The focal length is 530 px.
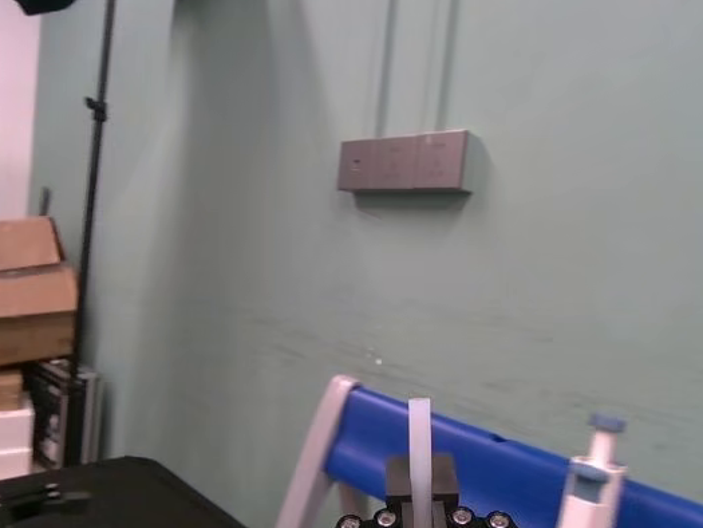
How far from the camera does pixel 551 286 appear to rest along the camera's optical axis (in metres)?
0.690

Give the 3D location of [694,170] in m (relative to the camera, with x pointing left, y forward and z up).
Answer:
(-0.393, 0.580, 0.107)

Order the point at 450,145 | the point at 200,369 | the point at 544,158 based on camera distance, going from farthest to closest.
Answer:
1. the point at 200,369
2. the point at 450,145
3. the point at 544,158

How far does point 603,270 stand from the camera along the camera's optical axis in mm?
644

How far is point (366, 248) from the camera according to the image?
935mm

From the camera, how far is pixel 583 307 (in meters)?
0.659

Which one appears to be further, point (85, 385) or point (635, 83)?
point (85, 385)

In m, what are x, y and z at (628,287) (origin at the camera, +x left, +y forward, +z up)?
(-0.339, 0.621, -0.028)

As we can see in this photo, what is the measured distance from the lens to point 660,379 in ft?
1.928

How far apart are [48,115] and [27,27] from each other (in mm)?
438

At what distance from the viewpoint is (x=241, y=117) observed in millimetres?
1235

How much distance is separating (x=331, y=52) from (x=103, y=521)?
85.8 cm

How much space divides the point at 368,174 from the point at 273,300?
370 mm

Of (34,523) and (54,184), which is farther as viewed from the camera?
(54,184)

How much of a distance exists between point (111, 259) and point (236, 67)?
793mm

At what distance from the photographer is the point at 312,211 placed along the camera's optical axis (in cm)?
104.1

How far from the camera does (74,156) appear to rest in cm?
202.6
